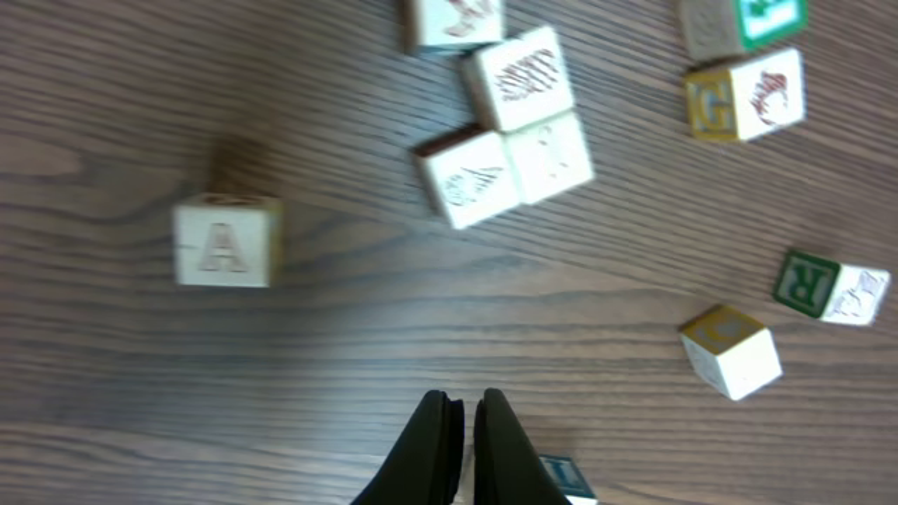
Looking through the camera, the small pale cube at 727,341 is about 224 mm away.
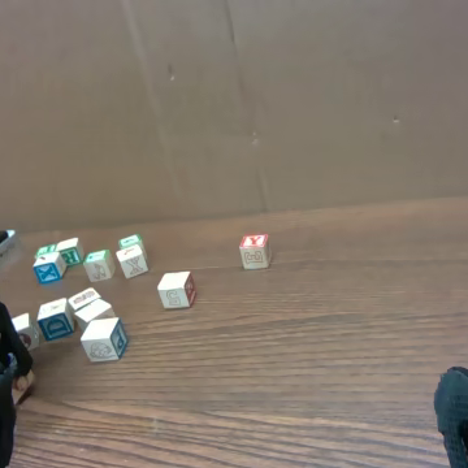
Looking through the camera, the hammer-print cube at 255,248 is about 495 mm away.
